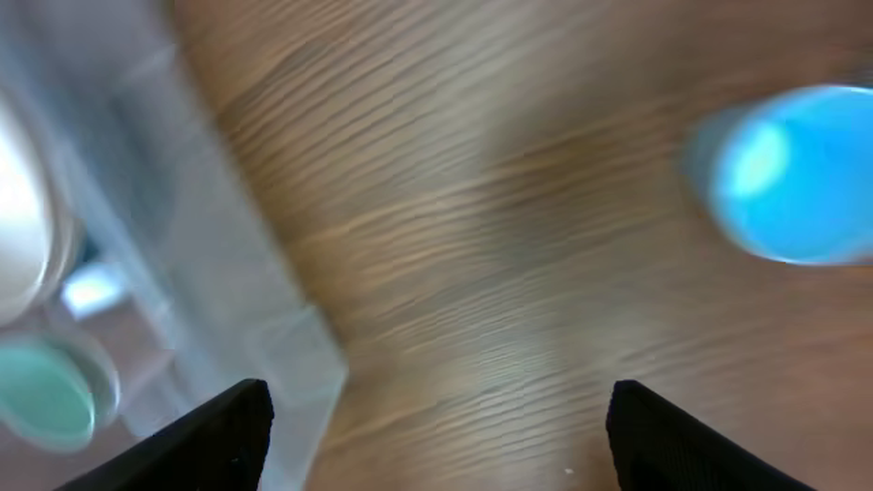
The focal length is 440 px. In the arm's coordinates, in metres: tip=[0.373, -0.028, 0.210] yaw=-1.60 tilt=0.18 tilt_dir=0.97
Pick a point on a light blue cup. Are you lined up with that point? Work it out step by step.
Light blue cup: pixel (778, 164)
Spot straight below the gripper: (483, 191)
Error right in the image ≈ 0.172 m
Error up in the image ≈ 0.024 m
Image right, in the arm's axes = (cos(yaw), sin(yaw)) = (cos(-1.60), sin(-1.60)) = (-0.029, -1.000)
Image up, in the arm's axes = (-sin(yaw), cos(yaw)) = (1.000, -0.029)
Move = error right * image right + error up * image up = 0.172 * (-0.029, -1.000) + 0.024 * (1.000, -0.029) = (0.019, -0.173) m
Goal = tip + move = (0.373, -0.028) + (0.019, -0.173) = (0.392, -0.201) m
Length of the move = sqrt(0.019^2 + (-0.173)^2) = 0.174 m
Lined up (within 0.02 m)? 0.174 >= 0.02, so no
